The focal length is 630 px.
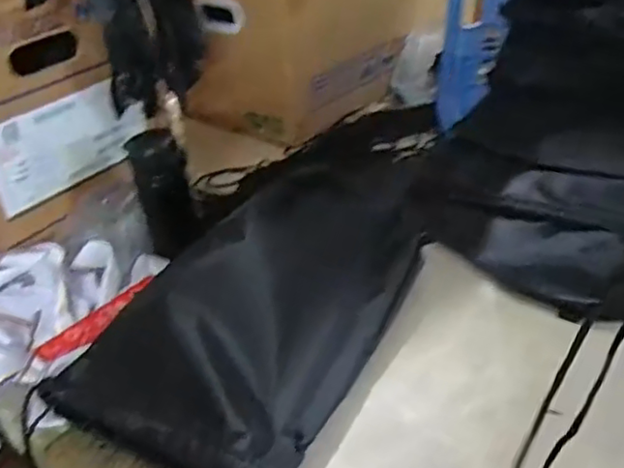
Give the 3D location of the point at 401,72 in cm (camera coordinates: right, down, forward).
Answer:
(15.2, -27.5, 110.6)

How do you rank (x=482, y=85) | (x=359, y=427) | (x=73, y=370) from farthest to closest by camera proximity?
(x=482, y=85), (x=73, y=370), (x=359, y=427)

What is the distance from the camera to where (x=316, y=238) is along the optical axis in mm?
698

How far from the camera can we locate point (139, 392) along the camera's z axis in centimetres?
55.2

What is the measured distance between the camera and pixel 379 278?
0.670 m

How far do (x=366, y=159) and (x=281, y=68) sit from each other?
0.189 meters

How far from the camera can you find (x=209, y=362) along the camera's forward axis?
0.556 m

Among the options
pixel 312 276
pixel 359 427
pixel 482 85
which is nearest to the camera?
pixel 359 427

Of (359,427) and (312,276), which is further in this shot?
(312,276)

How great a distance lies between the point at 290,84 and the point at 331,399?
569 millimetres

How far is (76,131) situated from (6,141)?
0.080 meters

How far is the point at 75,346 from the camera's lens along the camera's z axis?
643 millimetres

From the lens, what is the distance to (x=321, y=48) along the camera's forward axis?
100.3cm

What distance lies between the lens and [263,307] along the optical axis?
61.0 cm

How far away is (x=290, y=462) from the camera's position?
1.603 ft

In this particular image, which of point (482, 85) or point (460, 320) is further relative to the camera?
point (482, 85)

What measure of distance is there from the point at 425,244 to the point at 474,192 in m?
0.120

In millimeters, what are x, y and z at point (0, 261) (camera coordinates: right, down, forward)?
(-323, 30, 640)

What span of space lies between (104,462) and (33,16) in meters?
0.434

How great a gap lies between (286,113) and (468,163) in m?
0.294

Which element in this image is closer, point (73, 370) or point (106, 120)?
point (73, 370)

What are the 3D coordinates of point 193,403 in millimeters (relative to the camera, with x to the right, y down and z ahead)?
(-103, 147, 527)

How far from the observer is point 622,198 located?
0.717 metres
